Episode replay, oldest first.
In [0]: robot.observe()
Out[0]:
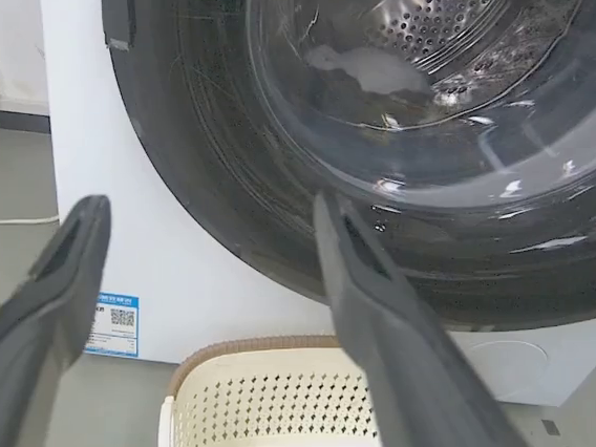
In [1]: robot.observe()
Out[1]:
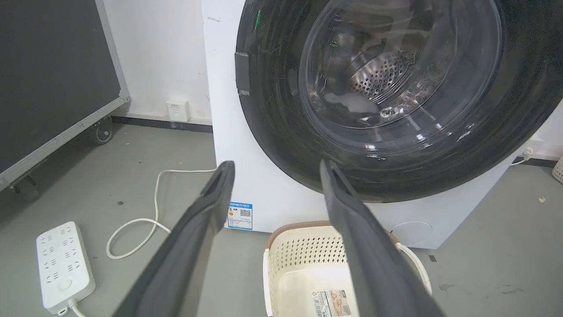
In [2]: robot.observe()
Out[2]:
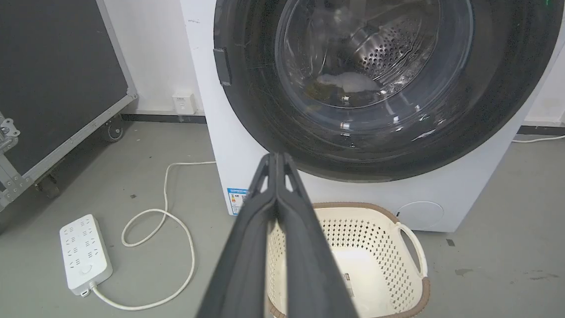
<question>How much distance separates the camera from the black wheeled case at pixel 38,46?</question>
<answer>about 0.667 m</answer>
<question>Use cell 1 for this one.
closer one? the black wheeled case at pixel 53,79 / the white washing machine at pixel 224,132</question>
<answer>the white washing machine</answer>
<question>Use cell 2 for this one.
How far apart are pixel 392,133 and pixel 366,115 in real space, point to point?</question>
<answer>about 0.068 m</answer>
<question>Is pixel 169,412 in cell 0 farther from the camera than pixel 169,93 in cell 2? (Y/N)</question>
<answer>N</answer>
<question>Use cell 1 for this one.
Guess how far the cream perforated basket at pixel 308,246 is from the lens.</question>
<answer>about 0.529 m</answer>
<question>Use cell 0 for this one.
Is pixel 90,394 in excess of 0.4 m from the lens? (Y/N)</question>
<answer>Y</answer>
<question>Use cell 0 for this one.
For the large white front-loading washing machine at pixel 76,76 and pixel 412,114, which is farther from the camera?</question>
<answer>pixel 412,114</answer>
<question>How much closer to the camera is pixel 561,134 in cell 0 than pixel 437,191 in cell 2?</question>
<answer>0.100 m</answer>
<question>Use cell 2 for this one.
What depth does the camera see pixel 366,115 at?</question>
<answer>about 0.493 m</answer>
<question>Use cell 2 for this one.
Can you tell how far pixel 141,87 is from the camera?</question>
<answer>about 1.118 m</answer>
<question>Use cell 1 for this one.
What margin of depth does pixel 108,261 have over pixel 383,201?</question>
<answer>about 0.102 m</answer>
